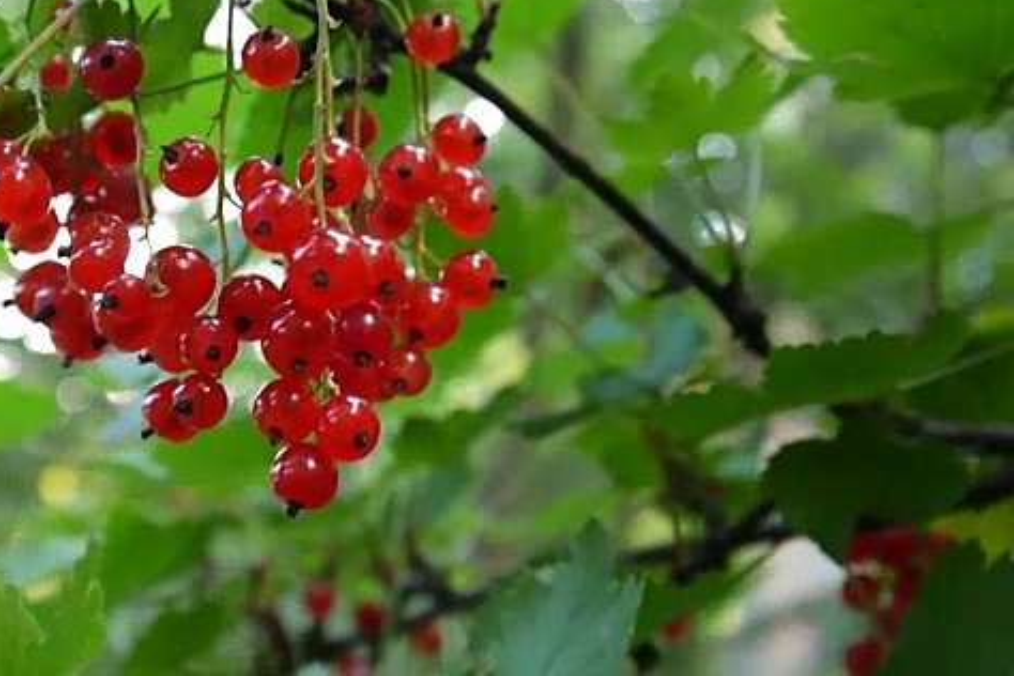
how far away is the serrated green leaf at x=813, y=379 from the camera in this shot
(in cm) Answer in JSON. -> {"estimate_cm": 29.5}
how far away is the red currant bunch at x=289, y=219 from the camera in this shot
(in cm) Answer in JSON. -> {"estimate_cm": 23.2}
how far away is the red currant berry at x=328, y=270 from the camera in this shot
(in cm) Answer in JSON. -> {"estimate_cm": 22.3}
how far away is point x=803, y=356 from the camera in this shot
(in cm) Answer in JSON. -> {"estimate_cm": 29.2}
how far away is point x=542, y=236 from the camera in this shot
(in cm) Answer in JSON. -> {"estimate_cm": 35.7}
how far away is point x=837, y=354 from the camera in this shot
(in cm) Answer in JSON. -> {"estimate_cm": 29.3}
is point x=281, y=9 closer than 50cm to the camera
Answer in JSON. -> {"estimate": true}
